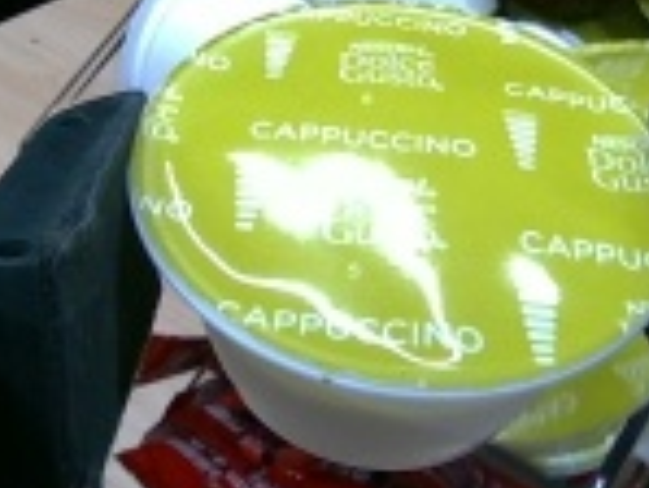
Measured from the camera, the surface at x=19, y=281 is 6.6 centimetres away.
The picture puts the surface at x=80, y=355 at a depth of 7.4 centimetres.
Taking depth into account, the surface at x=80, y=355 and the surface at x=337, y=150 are 2.6 centimetres apart.
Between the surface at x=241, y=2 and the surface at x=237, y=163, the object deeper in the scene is the surface at x=241, y=2.
